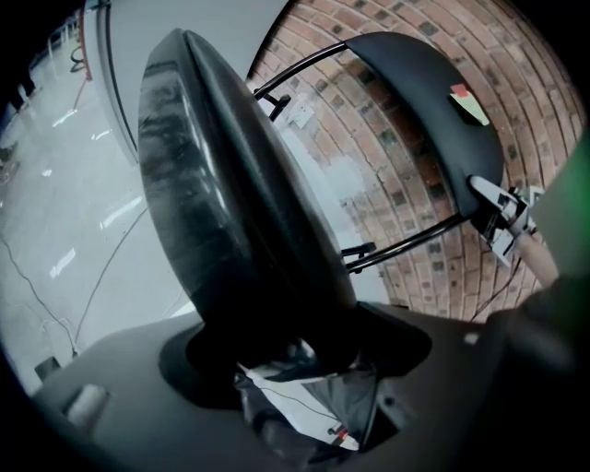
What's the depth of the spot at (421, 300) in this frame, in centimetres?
41.8 centimetres.

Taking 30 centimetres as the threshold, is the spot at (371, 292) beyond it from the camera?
Yep.

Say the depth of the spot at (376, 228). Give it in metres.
0.439 metres.

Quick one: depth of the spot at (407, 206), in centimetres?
33.6 centimetres.

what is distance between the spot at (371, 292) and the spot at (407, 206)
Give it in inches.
17.4 inches.

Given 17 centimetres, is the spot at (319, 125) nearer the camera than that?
Nope.

